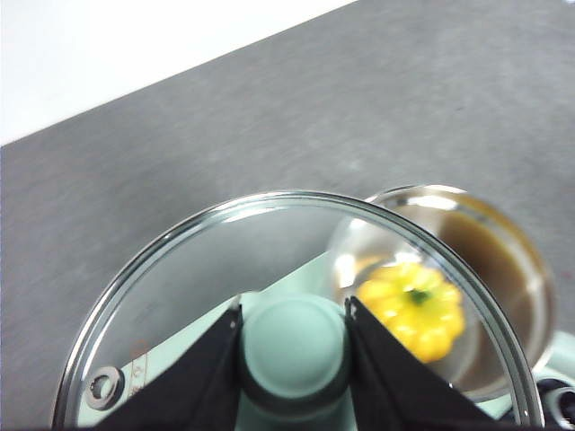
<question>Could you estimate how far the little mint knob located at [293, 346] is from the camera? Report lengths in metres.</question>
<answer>Roughly 0.095 m.</answer>
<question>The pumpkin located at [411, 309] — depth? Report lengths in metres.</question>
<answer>Around 0.303 m.</answer>
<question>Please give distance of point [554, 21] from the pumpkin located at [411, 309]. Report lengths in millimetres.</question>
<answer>About 664 mm, straight-line.</answer>
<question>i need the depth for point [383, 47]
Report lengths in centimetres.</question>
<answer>It's 64.1 cm away.</answer>
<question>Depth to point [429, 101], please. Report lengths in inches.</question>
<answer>Estimated at 22.7 in.</answer>
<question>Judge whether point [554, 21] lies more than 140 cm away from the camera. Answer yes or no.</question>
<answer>No.</answer>
